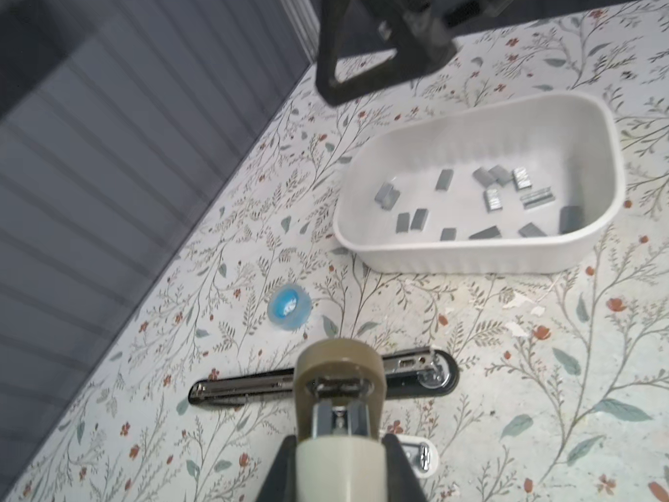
Between the spot at pixel 353,204 and the white ribbed tray seen at 468,263, what's closest to the camera?
the white ribbed tray seen at 468,263
Looking at this photo, would you say the spot at pixel 668,446 is nearer to the camera than the black stapler seen at 245,383?
yes
Of the spot at pixel 423,134 and the spot at pixel 5,494, is the latter farther from the camera?
yes
If you stretched a string from the black stapler seen at 245,383 straight to the white ribbed tray seen at 468,263, how long would it be?
0.250 m
Let me know the depth of the spot at pixel 38,257.
0.483 m
